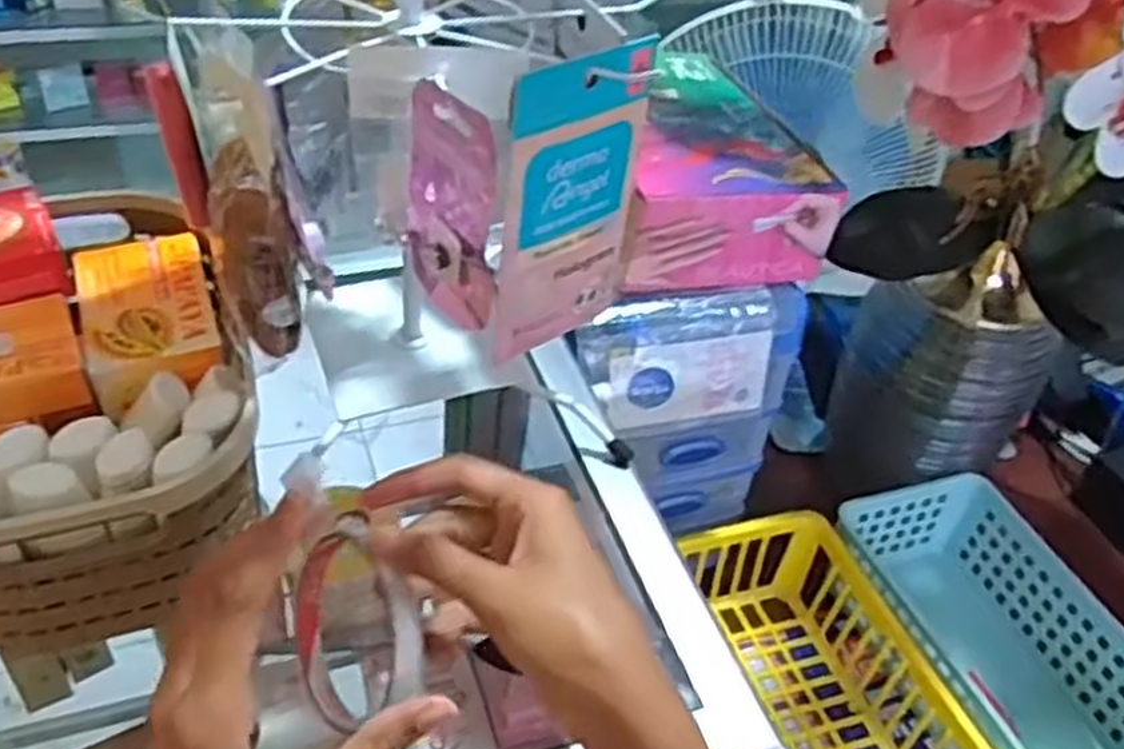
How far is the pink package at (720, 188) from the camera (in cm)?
67.8
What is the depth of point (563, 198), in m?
0.441
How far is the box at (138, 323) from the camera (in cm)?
49.9
